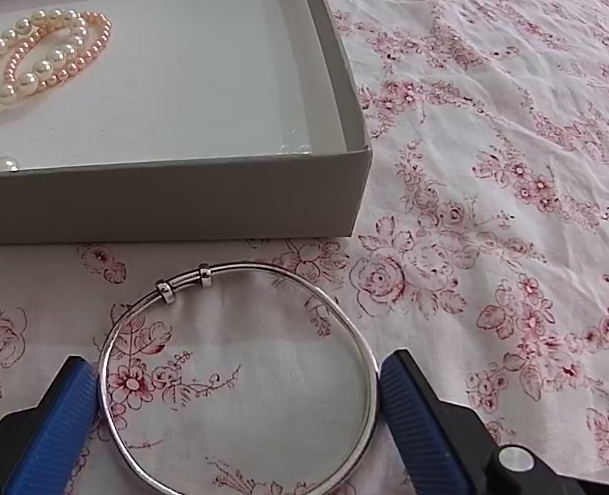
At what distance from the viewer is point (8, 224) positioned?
0.128 m

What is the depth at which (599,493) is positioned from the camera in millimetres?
72

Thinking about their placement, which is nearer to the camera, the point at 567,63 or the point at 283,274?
the point at 283,274

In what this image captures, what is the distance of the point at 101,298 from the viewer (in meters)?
0.133

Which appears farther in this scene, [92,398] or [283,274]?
[283,274]

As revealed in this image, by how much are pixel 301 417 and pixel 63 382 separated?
0.058 meters

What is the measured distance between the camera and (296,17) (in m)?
0.224

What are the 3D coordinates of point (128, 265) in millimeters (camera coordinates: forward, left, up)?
(140, 52, -5)

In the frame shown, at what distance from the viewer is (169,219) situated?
0.135 meters

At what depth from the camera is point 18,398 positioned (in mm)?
111

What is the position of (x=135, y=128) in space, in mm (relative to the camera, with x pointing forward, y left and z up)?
(176, 63, 46)

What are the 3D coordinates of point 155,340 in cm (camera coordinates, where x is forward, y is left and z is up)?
(12.7, 4.0, -2.5)

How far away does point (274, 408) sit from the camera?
12.0 cm

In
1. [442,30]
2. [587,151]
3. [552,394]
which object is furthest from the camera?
[442,30]

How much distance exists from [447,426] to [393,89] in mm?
156

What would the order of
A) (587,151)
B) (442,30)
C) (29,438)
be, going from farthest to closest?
(442,30) → (587,151) → (29,438)

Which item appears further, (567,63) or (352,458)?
(567,63)

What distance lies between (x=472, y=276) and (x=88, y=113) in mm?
156

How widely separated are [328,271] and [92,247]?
72mm

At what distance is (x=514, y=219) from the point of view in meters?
0.166

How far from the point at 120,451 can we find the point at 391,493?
6.7 cm

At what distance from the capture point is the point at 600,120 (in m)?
0.217

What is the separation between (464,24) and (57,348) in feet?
0.871
